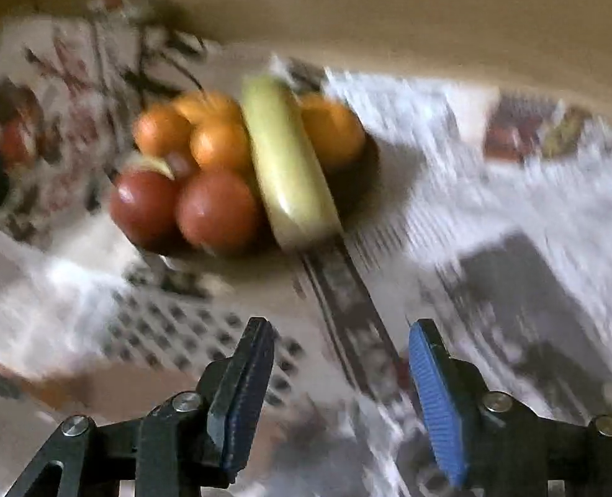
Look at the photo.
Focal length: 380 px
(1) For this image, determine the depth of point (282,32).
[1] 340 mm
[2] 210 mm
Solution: 1
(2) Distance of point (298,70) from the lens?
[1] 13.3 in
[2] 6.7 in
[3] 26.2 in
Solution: 1
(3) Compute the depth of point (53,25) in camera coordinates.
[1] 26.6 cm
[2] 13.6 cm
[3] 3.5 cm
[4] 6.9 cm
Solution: 1
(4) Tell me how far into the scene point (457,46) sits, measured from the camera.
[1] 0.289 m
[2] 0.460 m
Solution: 1
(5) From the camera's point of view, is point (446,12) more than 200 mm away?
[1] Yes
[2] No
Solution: 1
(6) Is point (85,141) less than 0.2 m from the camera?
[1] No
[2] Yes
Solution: 1
